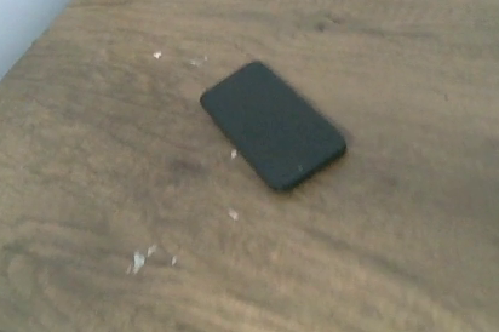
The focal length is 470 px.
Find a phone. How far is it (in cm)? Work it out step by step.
Pixel: (275, 129)
Edges: (239, 151), (304, 99)
Size in the image = √((304 - 239)² + (151 - 99)²) = 83 px
Actual size ≈ 7.2 cm
Distance = focal length × actual size / size in the image = 470 × 7.2 / 83 = 40.8 cm
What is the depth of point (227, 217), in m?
0.379
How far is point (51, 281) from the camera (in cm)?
40.5
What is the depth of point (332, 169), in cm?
37.0
